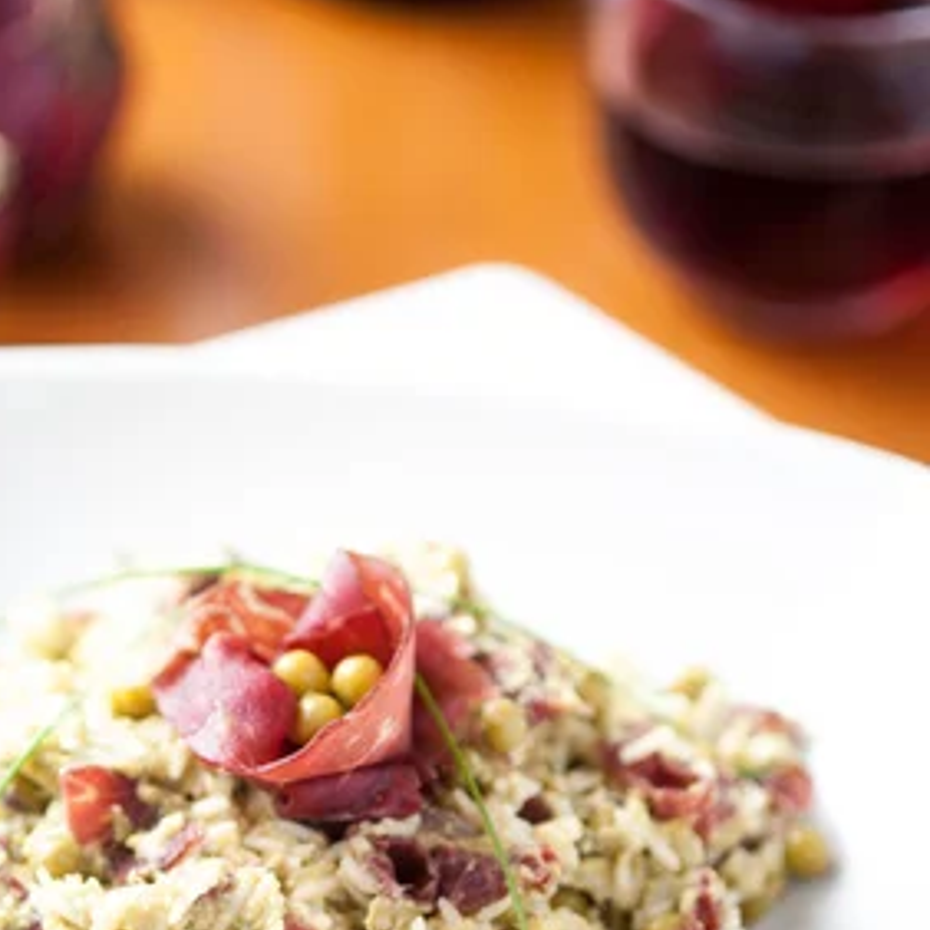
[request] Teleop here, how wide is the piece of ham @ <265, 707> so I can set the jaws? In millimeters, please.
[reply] roughly 36 mm
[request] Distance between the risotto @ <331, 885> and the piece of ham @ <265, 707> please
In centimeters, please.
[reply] roughly 2.9 cm
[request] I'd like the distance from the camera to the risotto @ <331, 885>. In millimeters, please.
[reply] roughly 565 mm
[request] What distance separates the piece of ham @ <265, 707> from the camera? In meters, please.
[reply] roughly 0.577 m
